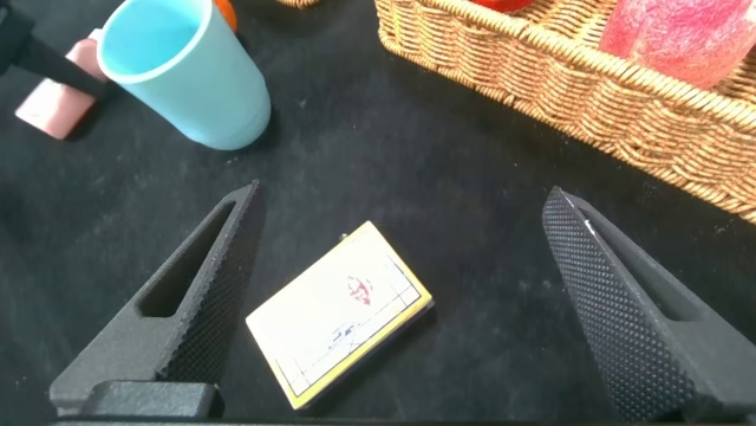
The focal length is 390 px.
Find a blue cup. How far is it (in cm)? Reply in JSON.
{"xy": [214, 107], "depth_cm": 25.3}
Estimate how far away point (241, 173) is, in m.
0.295
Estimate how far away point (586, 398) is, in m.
0.192
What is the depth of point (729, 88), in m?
0.230
